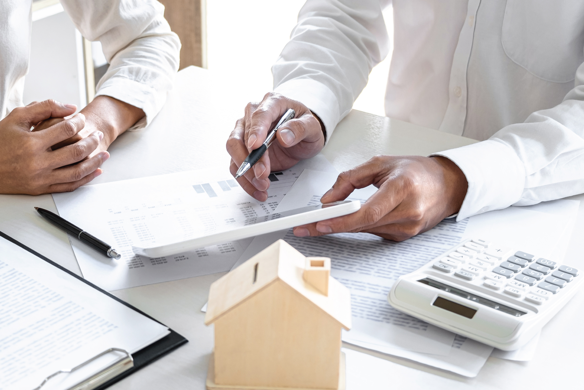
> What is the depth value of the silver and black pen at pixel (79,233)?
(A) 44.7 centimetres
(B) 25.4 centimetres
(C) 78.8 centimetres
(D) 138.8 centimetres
C
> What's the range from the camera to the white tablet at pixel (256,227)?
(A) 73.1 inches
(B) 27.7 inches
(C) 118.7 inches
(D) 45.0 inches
B
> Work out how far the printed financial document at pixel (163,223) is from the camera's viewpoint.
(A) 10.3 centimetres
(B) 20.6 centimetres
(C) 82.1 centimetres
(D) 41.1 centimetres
C
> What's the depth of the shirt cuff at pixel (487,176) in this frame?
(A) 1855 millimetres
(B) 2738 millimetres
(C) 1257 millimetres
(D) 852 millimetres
D
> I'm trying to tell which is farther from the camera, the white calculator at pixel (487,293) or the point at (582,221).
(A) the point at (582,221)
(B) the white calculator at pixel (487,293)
A
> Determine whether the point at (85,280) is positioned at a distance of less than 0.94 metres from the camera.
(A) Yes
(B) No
A
